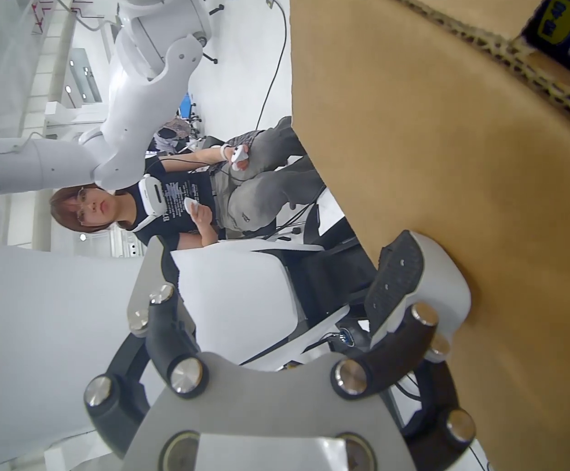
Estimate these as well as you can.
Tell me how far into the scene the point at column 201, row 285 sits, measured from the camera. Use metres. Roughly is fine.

0.29 m

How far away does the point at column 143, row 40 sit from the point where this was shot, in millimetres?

232 mm

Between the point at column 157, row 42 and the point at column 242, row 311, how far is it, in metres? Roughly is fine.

0.37 m

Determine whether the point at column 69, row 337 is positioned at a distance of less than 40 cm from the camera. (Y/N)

Y

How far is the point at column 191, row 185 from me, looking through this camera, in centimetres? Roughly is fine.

98 cm

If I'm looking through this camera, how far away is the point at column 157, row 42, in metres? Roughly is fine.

0.24 m

